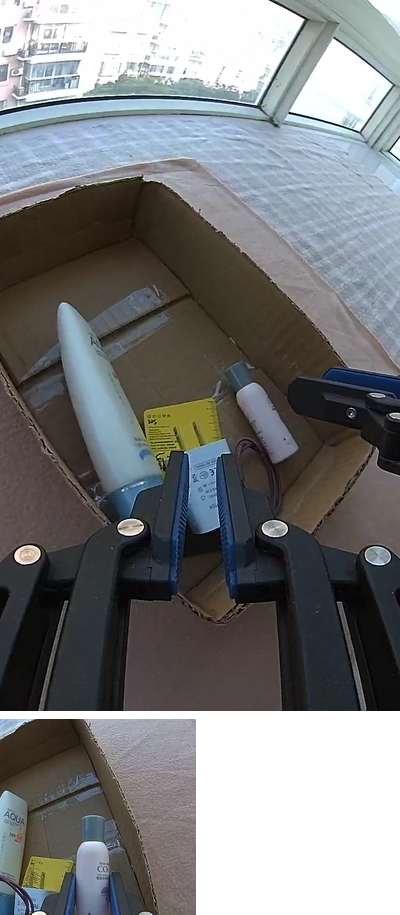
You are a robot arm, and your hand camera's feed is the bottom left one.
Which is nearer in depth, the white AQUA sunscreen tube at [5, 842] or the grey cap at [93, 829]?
The grey cap

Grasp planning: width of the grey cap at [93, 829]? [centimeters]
Approximately 1.4cm

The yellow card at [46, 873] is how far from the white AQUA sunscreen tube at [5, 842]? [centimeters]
Approximately 5.2cm

